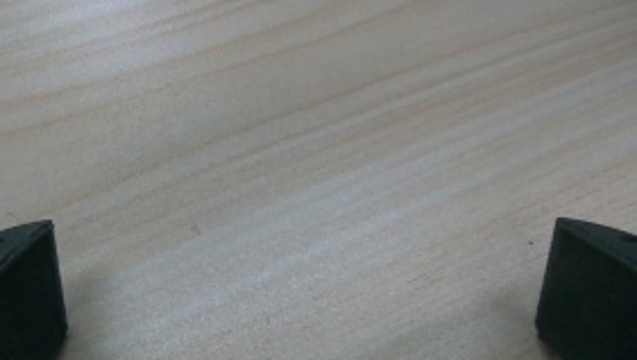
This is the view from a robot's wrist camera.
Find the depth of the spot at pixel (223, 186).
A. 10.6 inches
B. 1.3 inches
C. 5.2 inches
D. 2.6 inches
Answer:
C. 5.2 inches
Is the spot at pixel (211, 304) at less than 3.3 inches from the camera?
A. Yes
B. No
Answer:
B. No
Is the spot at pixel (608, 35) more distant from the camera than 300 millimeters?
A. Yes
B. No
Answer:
B. No
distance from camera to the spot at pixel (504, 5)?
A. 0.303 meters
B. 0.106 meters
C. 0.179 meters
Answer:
C. 0.179 meters
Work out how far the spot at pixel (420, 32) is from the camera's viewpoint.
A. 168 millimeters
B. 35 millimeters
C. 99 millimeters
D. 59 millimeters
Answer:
A. 168 millimeters
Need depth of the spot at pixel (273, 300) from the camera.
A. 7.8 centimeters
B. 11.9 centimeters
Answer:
B. 11.9 centimeters
